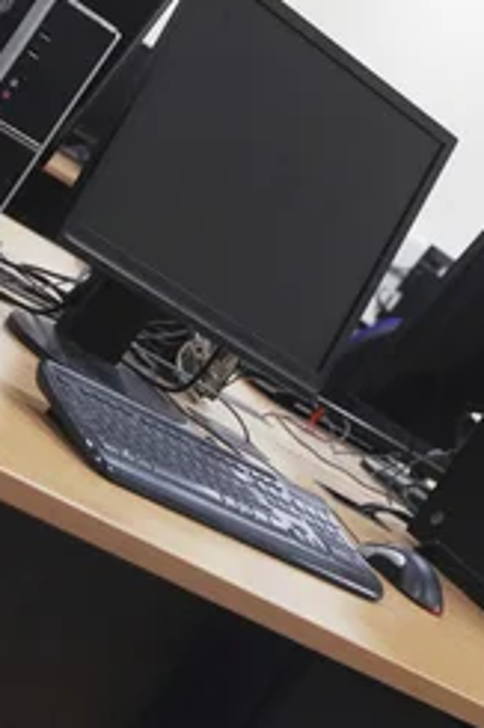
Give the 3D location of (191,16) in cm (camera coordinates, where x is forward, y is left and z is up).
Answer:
(177, 6, 41)

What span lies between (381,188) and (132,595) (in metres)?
0.62

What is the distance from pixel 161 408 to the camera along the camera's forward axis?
193cm

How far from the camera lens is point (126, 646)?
6.52 ft

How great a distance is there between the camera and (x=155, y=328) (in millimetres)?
2293

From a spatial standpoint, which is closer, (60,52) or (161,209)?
(60,52)

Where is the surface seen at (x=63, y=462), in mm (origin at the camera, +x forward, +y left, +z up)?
(1402, 161, -87)

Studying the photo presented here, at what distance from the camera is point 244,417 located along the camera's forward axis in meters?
2.47

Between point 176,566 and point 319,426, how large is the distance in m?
1.63

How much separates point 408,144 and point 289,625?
852mm

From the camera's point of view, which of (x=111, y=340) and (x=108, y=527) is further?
(x=111, y=340)

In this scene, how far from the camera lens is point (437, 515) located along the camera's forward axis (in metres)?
2.32

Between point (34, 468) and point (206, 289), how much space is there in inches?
25.1

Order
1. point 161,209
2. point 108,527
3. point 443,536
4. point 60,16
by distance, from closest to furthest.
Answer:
point 108,527, point 60,16, point 161,209, point 443,536

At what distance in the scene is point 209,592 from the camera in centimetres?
137

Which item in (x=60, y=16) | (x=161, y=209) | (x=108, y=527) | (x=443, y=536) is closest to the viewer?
(x=108, y=527)

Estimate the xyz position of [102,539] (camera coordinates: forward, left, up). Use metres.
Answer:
(1.29, 0.12, -0.14)

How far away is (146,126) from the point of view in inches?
69.9

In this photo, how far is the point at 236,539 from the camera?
1.55 m

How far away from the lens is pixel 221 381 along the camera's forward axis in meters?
2.27

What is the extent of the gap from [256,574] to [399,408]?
1141 mm

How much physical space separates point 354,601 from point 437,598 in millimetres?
325
